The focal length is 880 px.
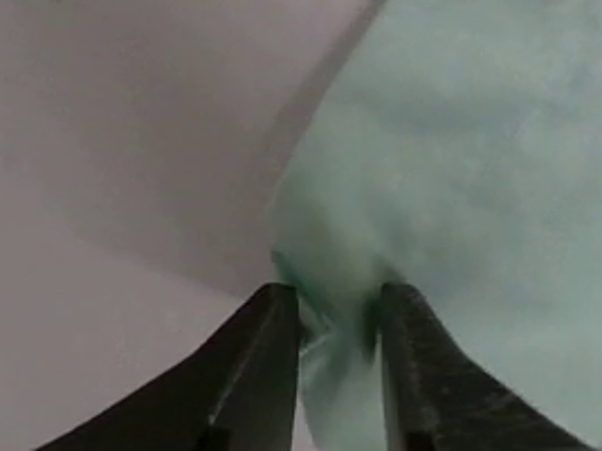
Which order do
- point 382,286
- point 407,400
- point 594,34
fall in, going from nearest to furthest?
point 407,400
point 594,34
point 382,286

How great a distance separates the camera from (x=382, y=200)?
136mm

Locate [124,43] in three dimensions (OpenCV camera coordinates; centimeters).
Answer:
(-2.7, -2.8, 13.7)

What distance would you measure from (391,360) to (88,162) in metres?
0.065

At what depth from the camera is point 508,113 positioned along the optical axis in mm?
127

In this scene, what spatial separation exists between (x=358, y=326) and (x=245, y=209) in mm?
27

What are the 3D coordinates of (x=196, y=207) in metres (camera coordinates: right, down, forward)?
(-0.017, -0.003, 0.147)

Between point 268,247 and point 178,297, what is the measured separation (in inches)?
0.76

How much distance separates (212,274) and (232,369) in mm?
50

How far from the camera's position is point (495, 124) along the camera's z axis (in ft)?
0.420

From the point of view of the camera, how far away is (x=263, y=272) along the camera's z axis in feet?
0.491

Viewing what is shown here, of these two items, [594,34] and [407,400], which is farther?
[594,34]

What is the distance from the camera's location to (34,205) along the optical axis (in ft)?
0.497

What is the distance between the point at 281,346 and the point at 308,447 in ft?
0.158

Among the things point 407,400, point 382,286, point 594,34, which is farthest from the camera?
point 382,286

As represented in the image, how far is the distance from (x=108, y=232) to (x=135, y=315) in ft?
0.053

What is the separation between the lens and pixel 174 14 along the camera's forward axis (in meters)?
0.133

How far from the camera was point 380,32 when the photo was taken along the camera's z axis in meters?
0.126

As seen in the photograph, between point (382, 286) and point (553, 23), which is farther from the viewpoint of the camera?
point (382, 286)

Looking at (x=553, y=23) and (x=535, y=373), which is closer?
(x=553, y=23)

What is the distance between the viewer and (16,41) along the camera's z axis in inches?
5.49

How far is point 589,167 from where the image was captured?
0.422ft

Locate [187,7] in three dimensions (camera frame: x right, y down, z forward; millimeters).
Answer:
(-17, -33, 133)
